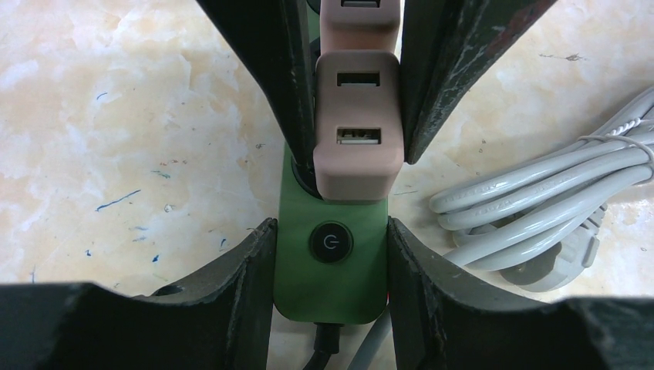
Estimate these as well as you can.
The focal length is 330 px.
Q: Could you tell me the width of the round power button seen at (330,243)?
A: approximately 1.6cm
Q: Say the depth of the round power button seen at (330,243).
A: approximately 12.9cm
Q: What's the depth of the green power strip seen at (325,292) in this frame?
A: approximately 12.7cm
